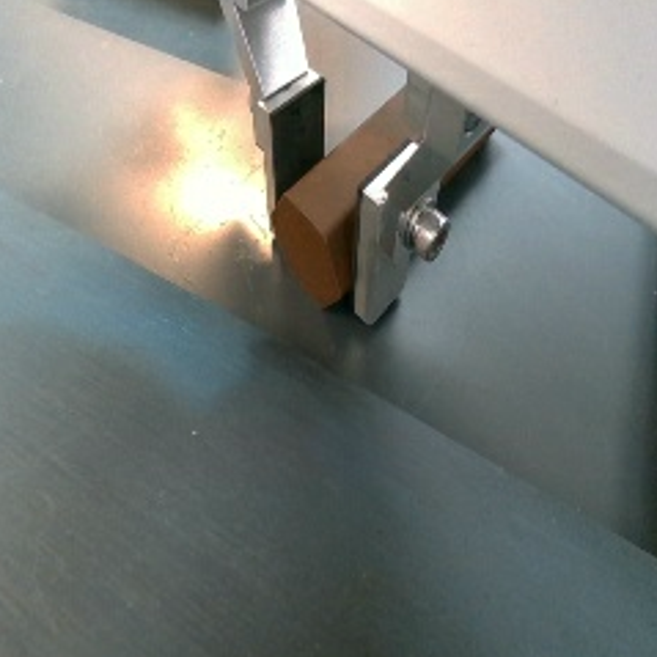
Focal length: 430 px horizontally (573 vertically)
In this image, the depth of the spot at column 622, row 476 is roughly 4.9 inches.
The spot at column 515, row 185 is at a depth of 6.7 inches.
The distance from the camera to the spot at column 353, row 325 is 5.7 inches.
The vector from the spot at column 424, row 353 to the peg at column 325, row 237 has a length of 1.7 inches.
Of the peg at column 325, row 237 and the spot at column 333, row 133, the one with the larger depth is the spot at column 333, row 133.
